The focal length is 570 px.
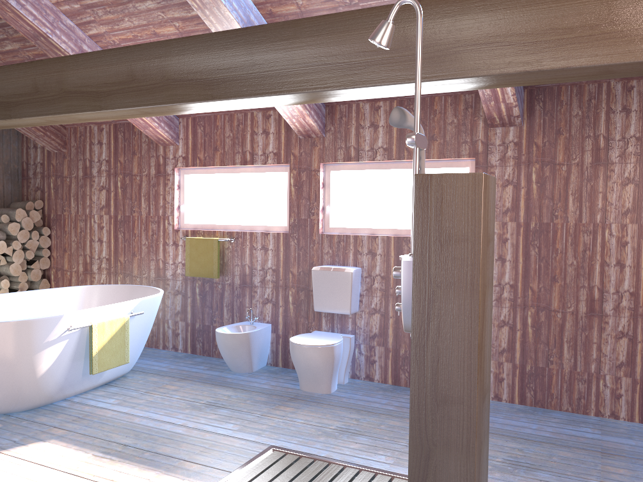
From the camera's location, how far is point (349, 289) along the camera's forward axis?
14.4 feet

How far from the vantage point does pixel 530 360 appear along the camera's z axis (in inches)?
156

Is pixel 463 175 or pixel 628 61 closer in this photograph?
pixel 463 175

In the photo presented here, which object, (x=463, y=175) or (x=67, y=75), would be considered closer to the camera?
(x=463, y=175)

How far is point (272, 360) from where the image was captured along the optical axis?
4.93m

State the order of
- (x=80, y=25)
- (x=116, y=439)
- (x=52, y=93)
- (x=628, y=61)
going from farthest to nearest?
(x=80, y=25) → (x=52, y=93) → (x=116, y=439) → (x=628, y=61)

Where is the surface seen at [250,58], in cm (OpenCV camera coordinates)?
(-40, -104, 322)

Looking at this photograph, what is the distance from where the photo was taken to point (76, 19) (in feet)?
13.8

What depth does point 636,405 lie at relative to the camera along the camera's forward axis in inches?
145

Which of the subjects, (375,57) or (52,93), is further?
(52,93)

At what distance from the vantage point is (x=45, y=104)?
3969 mm

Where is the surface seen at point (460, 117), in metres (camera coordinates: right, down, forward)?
(1.01, -0.90, 4.13)

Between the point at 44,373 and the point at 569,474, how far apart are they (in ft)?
10.4

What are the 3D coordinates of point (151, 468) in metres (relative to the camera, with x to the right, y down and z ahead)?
(-0.88, 1.17, 2.92)

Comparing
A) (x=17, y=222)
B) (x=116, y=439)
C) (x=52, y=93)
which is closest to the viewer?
(x=116, y=439)

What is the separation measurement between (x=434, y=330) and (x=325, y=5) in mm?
2337

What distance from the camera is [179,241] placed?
536cm

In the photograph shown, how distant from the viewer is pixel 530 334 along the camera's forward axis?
3961mm

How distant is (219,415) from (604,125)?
315 centimetres

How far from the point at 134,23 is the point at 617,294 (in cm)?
383

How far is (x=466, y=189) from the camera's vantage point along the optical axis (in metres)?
2.06

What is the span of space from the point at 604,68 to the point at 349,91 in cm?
121

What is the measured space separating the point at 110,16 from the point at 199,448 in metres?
3.05
